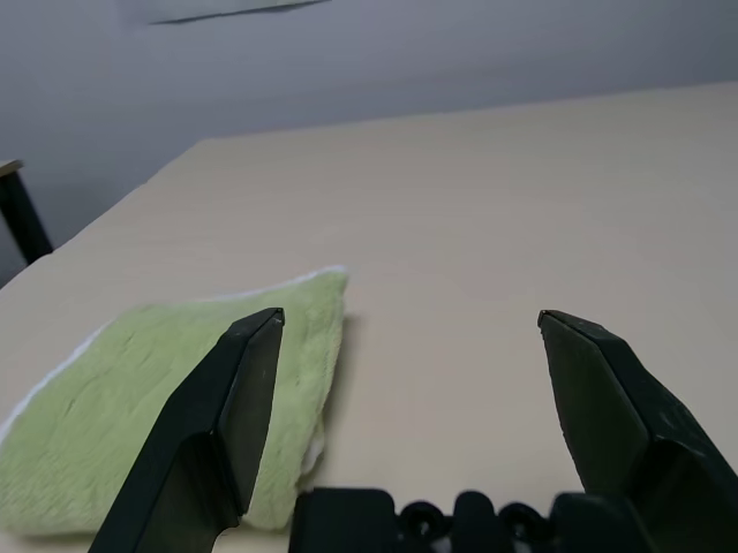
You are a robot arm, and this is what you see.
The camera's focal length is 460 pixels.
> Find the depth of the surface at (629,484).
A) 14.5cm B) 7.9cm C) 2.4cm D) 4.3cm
B
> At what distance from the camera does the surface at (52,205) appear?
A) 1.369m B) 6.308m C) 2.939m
A
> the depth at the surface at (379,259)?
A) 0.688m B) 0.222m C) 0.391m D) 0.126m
C
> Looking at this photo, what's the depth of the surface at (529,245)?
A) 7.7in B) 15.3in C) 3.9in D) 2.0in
B
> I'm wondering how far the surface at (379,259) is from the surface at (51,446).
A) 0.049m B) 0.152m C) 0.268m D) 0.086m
C
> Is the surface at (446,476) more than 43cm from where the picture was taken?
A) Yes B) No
B
